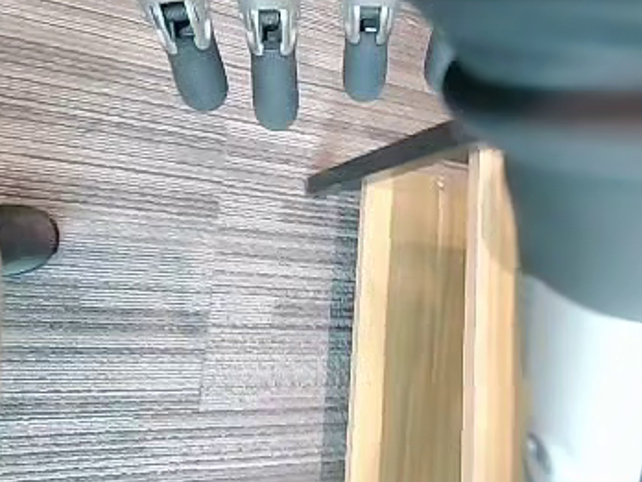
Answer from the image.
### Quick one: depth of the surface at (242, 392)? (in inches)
roughly 22 inches

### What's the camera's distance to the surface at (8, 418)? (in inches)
roughly 19 inches

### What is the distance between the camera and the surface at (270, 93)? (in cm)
roughly 18 centimetres

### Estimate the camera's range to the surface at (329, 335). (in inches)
roughly 24 inches

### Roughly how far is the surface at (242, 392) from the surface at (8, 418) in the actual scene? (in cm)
roughly 20 centimetres

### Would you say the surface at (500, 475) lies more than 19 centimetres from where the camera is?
yes

